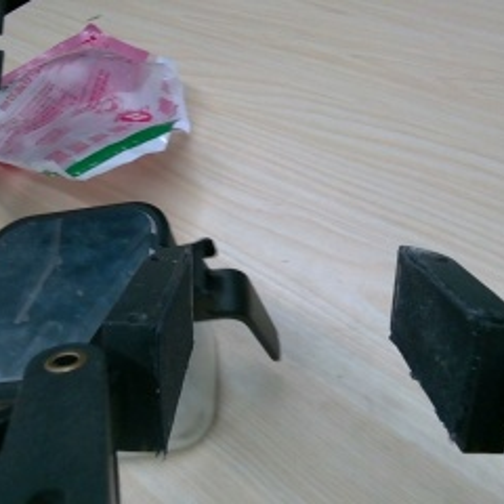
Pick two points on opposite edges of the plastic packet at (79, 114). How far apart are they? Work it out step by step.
True size ≈ 12.8 cm
Edges: (1, 161), (169, 61)
Apparent size = sqrt((169 - 1)^2 + (161 - 61)^2) = 196 px
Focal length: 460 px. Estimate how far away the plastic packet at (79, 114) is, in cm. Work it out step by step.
Distance from the camera = focal length * true size / apparent size = 460 * 12.8 / 196 = 30.0 cm
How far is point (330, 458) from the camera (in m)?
0.19
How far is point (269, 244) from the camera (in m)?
0.26
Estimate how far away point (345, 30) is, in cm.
38.5
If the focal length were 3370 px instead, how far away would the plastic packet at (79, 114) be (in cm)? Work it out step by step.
Distance from the camera = focal length * true size / apparent size = 3370 * 12.8 / 196 = 220.1 cm
